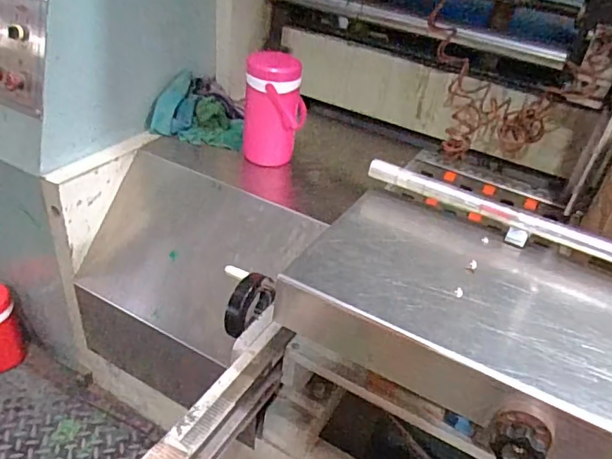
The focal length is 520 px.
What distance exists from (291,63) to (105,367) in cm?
88.6

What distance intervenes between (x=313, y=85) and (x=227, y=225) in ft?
1.955

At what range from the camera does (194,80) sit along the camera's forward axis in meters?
1.356

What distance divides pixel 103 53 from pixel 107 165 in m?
0.238

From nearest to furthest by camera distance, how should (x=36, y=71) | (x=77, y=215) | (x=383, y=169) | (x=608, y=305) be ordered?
(x=608, y=305) < (x=383, y=169) < (x=36, y=71) < (x=77, y=215)

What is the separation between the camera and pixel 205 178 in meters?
1.154

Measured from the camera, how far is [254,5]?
1.393 metres

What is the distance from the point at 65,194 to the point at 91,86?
0.768 ft

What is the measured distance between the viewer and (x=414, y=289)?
0.708 m

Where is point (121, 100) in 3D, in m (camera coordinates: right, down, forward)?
(-0.418, -0.293, 1.187)

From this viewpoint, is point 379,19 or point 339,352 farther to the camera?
point 379,19

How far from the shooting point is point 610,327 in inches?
27.29

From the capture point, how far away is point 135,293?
1179 mm

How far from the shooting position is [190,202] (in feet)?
3.833

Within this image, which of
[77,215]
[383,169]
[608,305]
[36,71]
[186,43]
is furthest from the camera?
[186,43]

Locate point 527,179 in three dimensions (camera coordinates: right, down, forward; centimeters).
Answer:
(56.1, -12.8, 130.7)

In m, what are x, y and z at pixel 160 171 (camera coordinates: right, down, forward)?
(-0.337, -0.135, 1.217)

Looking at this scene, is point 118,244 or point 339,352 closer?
point 339,352

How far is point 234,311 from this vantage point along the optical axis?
87.5 centimetres

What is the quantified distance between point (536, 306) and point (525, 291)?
0.090ft

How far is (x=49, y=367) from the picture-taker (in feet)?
4.751

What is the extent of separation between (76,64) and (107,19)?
11.5cm
